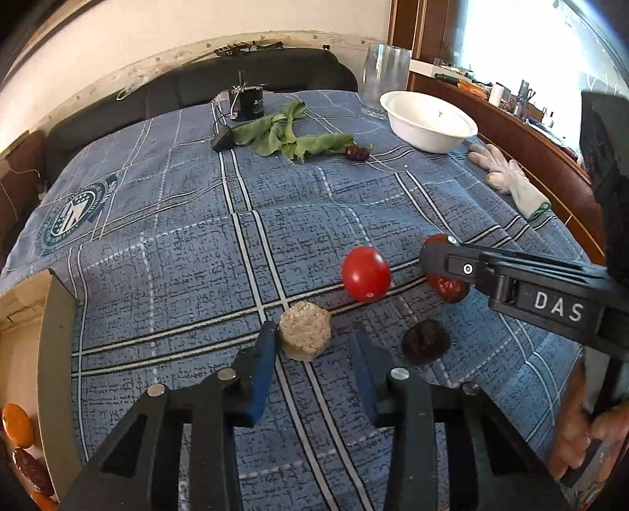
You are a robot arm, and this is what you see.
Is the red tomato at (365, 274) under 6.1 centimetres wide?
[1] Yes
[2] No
[1] Yes
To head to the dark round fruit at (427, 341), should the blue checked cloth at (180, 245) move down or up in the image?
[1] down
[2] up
[1] down
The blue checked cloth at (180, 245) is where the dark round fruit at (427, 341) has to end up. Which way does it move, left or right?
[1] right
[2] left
[2] left
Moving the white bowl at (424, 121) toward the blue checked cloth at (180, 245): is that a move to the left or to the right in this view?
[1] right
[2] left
[2] left
